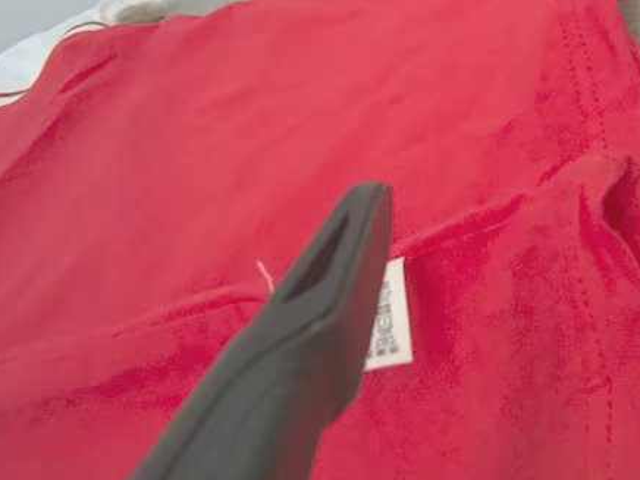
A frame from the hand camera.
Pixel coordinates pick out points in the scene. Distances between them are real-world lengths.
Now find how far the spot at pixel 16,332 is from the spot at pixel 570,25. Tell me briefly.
Estimated: 205mm.
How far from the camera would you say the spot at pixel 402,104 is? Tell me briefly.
Looks like 231mm.
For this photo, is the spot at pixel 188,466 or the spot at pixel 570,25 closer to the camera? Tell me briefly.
The nearer one is the spot at pixel 188,466.
